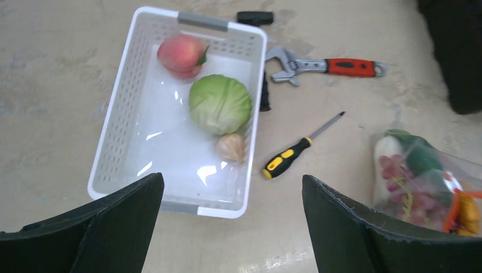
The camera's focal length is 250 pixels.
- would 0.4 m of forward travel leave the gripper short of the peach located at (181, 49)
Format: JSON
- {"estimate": false}
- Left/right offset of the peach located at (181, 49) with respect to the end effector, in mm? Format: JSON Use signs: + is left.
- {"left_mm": 91}
